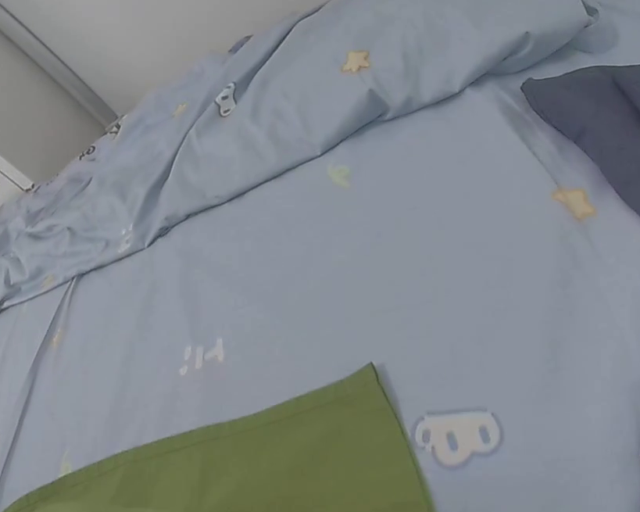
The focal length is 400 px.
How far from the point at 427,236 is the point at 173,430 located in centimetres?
26.6

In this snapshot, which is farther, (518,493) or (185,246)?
(185,246)

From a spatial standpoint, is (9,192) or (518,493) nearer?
(518,493)

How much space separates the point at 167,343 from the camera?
0.38m

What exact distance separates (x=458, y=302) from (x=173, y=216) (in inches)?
14.66

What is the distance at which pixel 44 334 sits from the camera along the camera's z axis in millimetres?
512

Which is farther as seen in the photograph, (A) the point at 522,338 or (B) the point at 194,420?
(B) the point at 194,420

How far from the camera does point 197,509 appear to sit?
9.33 inches

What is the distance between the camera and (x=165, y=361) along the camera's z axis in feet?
1.21

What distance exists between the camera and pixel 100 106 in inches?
57.21

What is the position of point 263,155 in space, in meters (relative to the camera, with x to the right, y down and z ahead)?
(-0.062, -0.119, 0.494)

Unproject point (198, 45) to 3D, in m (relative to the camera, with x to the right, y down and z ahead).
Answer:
(-0.368, -0.749, 1.377)

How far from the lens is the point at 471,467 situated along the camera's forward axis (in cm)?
21.6

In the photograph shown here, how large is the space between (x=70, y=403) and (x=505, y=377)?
43.9 cm

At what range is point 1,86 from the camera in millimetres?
1084

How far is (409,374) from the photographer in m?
0.27

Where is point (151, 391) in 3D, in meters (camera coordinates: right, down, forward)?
(-0.159, 0.125, 0.350)

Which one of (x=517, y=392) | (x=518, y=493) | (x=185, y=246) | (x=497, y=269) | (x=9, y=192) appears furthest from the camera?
(x=9, y=192)

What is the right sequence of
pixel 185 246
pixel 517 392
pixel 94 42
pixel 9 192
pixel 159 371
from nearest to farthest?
pixel 517 392 < pixel 159 371 < pixel 185 246 < pixel 9 192 < pixel 94 42

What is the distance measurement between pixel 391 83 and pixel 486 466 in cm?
38.2

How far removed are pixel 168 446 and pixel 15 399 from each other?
35.2 cm

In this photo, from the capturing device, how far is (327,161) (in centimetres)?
47.4

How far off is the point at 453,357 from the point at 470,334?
2.0 cm
